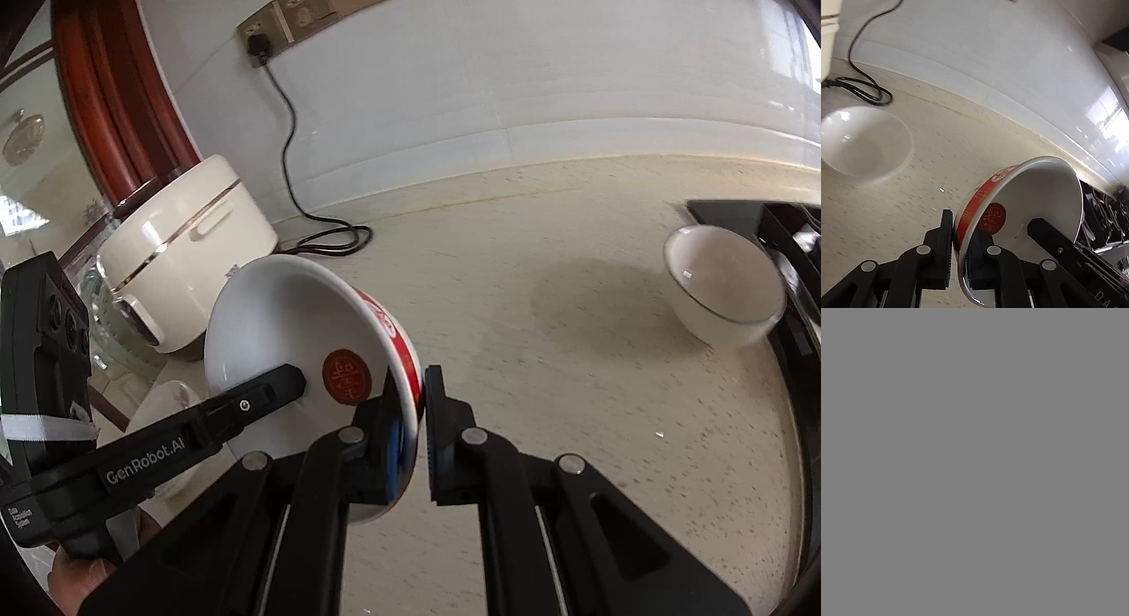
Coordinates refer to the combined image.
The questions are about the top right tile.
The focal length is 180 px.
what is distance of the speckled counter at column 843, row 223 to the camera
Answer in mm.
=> 140
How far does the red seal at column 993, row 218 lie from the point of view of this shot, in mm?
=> 138
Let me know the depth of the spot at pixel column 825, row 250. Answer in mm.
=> 108
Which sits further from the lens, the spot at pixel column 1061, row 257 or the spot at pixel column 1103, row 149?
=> spot at pixel column 1103, row 149
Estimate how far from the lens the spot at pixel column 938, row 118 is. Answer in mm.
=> 378
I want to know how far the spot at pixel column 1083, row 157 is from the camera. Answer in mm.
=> 664
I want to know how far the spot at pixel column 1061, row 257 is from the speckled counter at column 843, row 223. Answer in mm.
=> 204
